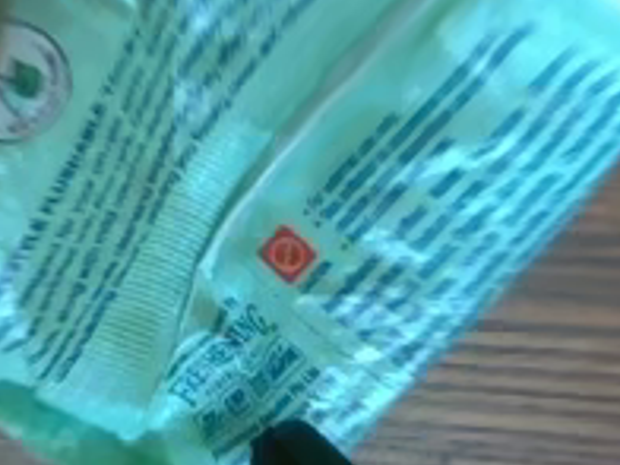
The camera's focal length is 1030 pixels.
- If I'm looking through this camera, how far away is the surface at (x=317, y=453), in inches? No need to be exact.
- Roughly 3 in.
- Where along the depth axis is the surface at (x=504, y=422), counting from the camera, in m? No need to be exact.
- The depth is 0.17 m.
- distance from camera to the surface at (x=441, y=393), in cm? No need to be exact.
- Looks like 17 cm.
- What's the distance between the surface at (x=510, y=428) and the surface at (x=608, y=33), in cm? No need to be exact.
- Looks like 8 cm.
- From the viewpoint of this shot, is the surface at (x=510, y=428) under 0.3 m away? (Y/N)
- Y
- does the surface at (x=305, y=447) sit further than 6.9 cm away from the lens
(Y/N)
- Y
